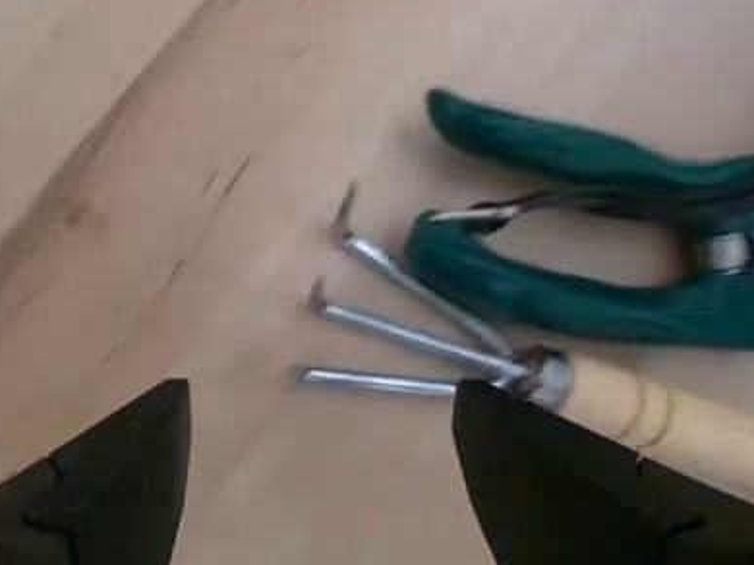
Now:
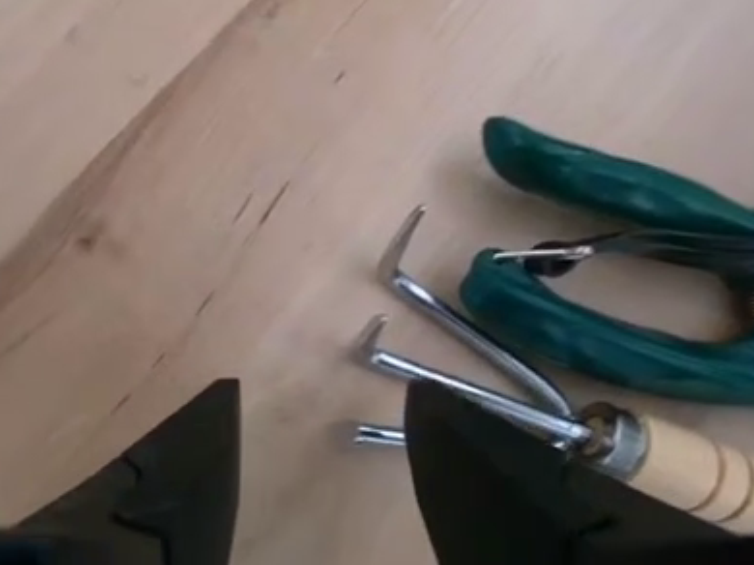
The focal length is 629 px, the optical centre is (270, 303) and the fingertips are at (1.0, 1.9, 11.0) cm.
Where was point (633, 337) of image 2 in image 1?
[563, 287]
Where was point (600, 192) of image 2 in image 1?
[532, 156]
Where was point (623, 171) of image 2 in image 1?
[555, 135]
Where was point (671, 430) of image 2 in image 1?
[599, 367]
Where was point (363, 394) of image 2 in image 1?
[319, 341]
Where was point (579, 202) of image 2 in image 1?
[516, 164]
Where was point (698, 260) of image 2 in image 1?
[634, 213]
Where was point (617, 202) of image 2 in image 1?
[549, 164]
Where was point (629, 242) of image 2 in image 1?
[561, 200]
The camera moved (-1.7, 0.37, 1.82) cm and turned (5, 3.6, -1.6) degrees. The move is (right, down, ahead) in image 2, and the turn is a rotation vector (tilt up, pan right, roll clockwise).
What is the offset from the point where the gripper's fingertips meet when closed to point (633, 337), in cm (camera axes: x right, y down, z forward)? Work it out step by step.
Match in image 1: (563, 287)
Lens distortion: small
With the camera's turn undone = (563, 287) rotated by (-5, -3.6, 1.6) degrees = (516, 349)
Shift in x = 516 - 633 = -117 px
Pixels from centre = 516 - 270 = 246 px
Depth = (focal length · move right - pixels from centre · move ahead) / shift = (629 · (-1.7) - 246 · 1.82) / (-117) = (-1069.3 - 447.72) / (-117) = -1517.02 / (-117) = 13.0 cm
Right of the camera = (x - centre x) · depth / focal length = (633 - 270) · 13.0 / 629 = 7.5 cm
Down from the camera = (y - centre y) · depth / focal length = (337 - 303) · 13.0 / 629 = 0.7 cm
From the fingertips = (right, down, depth) - fingertips = (7.5, 0.7, 13.0) - (1.0, 1.9, 11.0) = (6.5, -1.2, 2.0) cm
Between the fingers? no
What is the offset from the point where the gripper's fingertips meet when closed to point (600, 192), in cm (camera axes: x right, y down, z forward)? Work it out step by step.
Match in image 1: (532, 156)
Lens distortion: small
With the camera's turn undone = (532, 156) rotated by (-5, -3.6, 1.6) degrees = (486, 222)
Shift in x = 486 - 600 = -114 px
Pixels from centre = 486 - 270 = 216 px
Depth = (focal length · move right - pixels from centre · move ahead) / shift = (629 · (-1.7) - 216 · 1.82) / (-114) = (-1069.3 - 393.12) / (-114) = -1462.42 / (-114) = 12.8 cm
Right of the camera = (x - centre x) · depth / focal length = (600 - 270) · 12.8 / 629 = 6.7 cm
Down from the camera = (y - centre y) · depth / focal length = (192 - 303) · 12.8 / 629 = -2.3 cm
From the fingertips = (right, down, depth) - fingertips = (6.7, -2.3, 12.8) - (1.0, 1.9, 11.0) = (5.7, -4.2, 1.8) cm
Between the fingers? no
